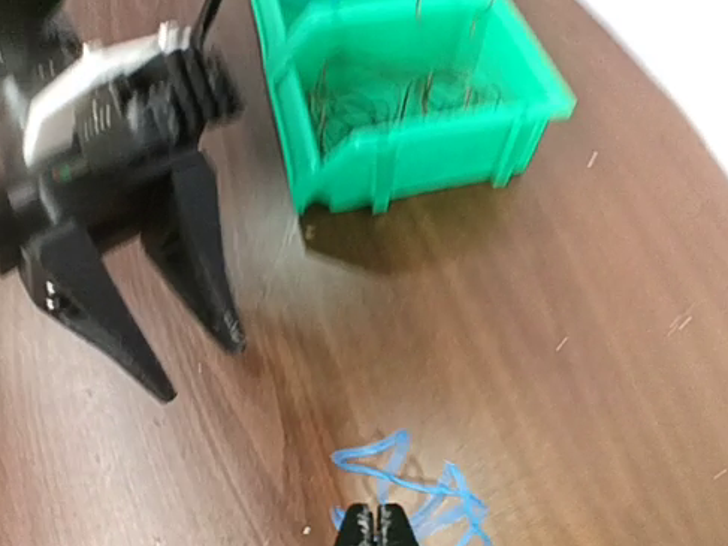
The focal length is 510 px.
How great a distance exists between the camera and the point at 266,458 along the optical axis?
0.278 meters

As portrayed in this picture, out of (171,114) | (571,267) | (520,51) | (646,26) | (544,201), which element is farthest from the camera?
(646,26)

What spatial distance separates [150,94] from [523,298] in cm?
26.6

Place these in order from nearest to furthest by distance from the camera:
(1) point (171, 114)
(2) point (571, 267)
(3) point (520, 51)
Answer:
(1) point (171, 114) < (3) point (520, 51) < (2) point (571, 267)

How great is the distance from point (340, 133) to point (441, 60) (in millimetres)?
105

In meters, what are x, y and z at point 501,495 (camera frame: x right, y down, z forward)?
(0.079, 0.130, 0.269)

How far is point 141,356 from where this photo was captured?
0.176 metres

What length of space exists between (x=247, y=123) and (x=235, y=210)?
0.079 metres

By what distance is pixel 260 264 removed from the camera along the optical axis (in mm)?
328

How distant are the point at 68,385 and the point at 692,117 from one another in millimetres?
562

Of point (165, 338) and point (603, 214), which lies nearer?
point (165, 338)

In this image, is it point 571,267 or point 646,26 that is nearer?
point 571,267

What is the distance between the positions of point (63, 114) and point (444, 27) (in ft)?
0.940

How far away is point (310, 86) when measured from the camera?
359mm

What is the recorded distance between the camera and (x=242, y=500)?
26.8 cm

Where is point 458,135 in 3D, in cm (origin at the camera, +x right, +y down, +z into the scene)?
(5.5, -8.0, 28.6)

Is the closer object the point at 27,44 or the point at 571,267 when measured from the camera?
the point at 27,44

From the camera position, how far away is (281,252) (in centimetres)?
33.2

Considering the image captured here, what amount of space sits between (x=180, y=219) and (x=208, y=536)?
0.187 m

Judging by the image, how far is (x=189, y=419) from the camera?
0.940ft

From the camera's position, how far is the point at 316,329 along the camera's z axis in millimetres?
311

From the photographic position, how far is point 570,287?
0.321 meters

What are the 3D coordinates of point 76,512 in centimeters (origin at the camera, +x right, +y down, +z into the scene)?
(-17.9, 15.1, 25.9)
